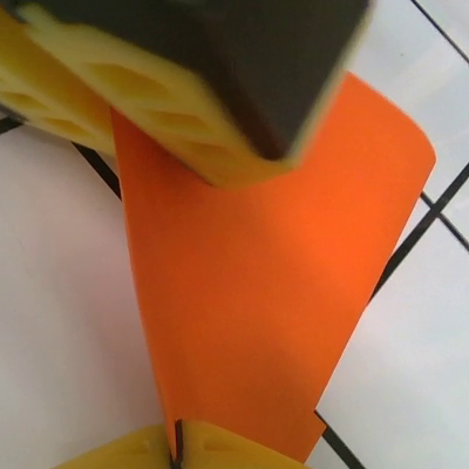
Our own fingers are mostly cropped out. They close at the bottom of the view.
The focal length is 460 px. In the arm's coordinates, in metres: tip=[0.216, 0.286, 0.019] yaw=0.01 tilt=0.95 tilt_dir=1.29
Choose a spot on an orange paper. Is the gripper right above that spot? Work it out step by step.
Orange paper: pixel (255, 279)
Spot straight below the gripper: (158, 454)
Gap right in the picture ≈ 0.025 m
Gap up in the picture ≈ 0.044 m
Picture right, in the arm's axes = (cos(yaw), sin(yaw)) = (cos(0.01), sin(0.01)) = (1.000, 0.010)
Picture up, in the arm's axes = (-sin(yaw), cos(yaw)) = (-0.010, 1.000)
Move = gap right * picture right + gap up * picture up = 0.025 * (1.000, 0.010) + 0.044 * (-0.010, 1.000) = (0.025, 0.044) m
Target = tip + move = (0.216, 0.286) + (0.025, 0.044) = (0.241, 0.330) m
Length of the move = sqrt(0.025^2 + 0.044^2) = 0.051 m
Lined up (within 0.02 m)? 0.051 >= 0.02, so no
